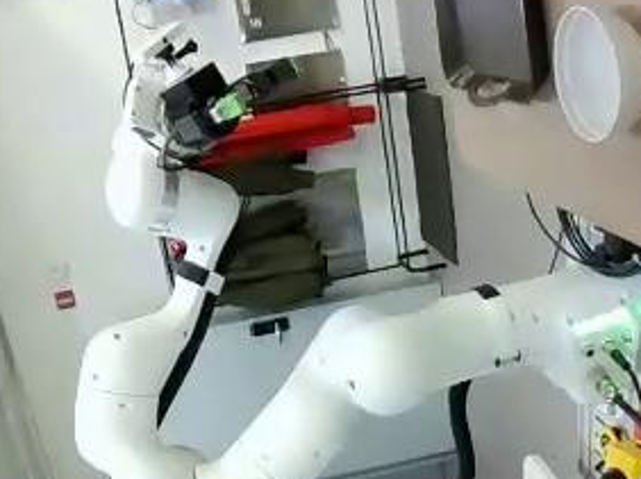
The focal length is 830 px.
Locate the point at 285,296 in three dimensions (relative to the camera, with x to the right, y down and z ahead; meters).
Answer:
(-0.168, 0.269, 3.925)

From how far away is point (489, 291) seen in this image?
1.021 m

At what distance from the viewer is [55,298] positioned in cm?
379.0

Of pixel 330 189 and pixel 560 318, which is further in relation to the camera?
pixel 330 189

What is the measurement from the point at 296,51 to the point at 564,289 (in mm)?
2675

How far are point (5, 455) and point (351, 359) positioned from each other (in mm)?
3245

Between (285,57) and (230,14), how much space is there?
300 mm

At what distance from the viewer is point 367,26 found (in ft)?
11.417

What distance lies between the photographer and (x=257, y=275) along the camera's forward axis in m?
3.900

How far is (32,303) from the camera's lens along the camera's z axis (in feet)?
12.438

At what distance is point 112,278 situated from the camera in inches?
148.33

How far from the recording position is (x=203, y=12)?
11.277ft

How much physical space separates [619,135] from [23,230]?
11.205ft

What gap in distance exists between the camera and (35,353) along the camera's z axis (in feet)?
12.680

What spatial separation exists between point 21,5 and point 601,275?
3116 millimetres

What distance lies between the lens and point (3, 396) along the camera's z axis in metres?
3.800

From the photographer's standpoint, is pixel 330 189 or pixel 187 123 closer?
pixel 187 123

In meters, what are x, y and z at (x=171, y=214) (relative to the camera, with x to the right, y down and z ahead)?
(-0.190, -0.034, 1.043)

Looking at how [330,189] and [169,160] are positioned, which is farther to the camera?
[330,189]

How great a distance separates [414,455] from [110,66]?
100.32 inches

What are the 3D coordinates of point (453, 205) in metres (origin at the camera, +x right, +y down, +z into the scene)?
(0.606, -0.162, 3.745)
